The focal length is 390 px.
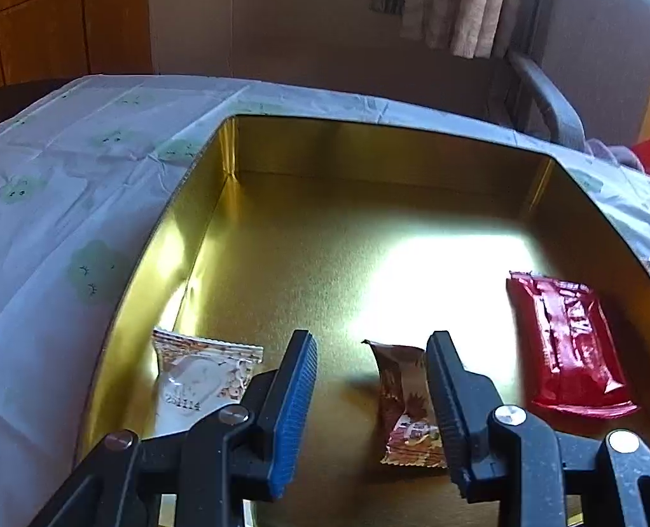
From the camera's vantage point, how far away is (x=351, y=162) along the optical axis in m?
0.304

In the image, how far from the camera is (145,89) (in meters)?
0.473

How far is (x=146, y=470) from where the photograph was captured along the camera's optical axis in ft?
0.222

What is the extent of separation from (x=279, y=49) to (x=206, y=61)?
0.346 m

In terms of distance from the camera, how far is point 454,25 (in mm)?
844

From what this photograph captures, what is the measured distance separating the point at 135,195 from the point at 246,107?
18.8 centimetres

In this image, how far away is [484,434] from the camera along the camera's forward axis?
72mm

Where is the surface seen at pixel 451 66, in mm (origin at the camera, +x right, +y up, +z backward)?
(420, 669, -1155)

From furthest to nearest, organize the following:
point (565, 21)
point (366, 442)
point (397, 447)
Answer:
point (565, 21) > point (366, 442) > point (397, 447)

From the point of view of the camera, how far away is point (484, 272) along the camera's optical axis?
0.813 ft

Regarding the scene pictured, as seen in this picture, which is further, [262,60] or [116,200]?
[262,60]

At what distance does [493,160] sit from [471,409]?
0.881 ft

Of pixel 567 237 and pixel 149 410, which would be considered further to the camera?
pixel 567 237

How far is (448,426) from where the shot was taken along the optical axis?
8.1 centimetres

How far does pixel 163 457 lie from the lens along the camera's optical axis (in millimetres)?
72

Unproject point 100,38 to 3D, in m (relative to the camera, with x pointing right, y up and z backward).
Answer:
(-0.884, 0.816, -1.116)

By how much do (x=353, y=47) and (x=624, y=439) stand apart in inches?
55.31

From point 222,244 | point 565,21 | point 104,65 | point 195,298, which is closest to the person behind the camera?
point 195,298

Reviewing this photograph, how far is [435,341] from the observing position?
111 millimetres

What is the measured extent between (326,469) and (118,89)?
21.98 inches

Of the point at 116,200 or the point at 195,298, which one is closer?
the point at 195,298

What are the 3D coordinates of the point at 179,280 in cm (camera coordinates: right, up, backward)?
(-8.3, -1.0, -21.2)

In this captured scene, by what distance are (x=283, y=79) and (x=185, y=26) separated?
507mm
